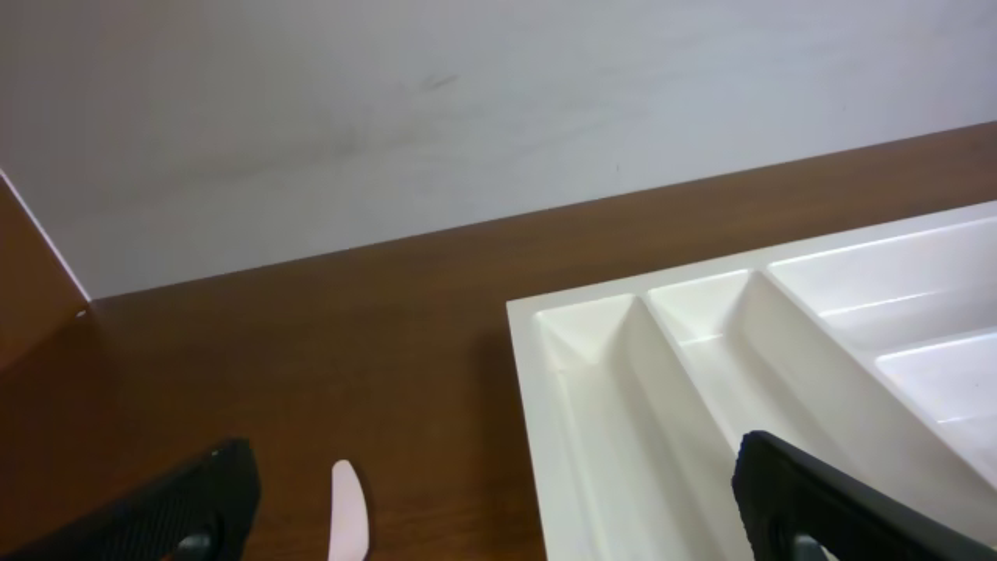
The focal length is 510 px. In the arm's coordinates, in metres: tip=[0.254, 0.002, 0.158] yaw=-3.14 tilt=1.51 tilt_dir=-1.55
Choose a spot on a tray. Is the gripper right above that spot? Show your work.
Tray: at (815, 340)
Where the gripper would land: below the picture
Offset right in the picture ~ 0.157 m
Offset up in the picture ~ 0.165 m
Picture right, in the arm's axes = (cos(yaw), sin(yaw)) = (cos(-3.14), sin(-3.14)) = (-1.000, -0.002)
Picture up, in the arm's axes = (-sin(yaw), cos(yaw)) = (0.002, -1.000)
Move = offset right * picture right + offset up * picture up = 0.157 * (-1.000, -0.002) + 0.165 * (0.002, -1.000) = (-0.157, -0.165) m
Goal = tip + move = (0.254, 0.002) + (-0.157, -0.165) = (0.097, -0.163) m
Distance to move = sqrt((-0.157)**2 + (-0.165)**2) = 0.228 m
Lined up (within 0.02 m)? 0.228 >= 0.02, so no
